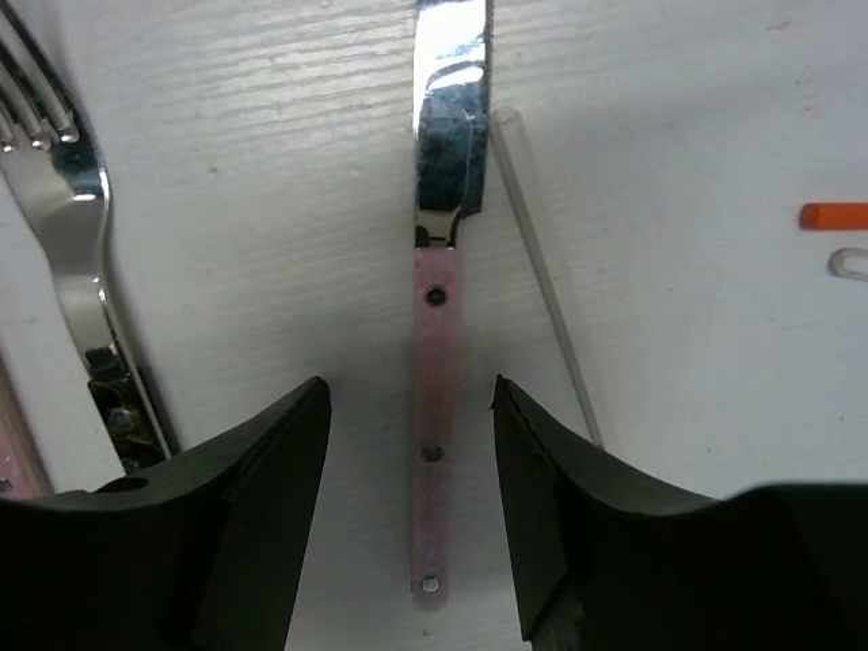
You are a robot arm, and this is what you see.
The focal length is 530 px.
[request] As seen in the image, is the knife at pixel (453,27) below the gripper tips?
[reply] No.
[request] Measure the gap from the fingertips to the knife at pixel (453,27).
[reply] About 9.2 centimetres from the knife at pixel (453,27).
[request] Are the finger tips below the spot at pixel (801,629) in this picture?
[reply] No.
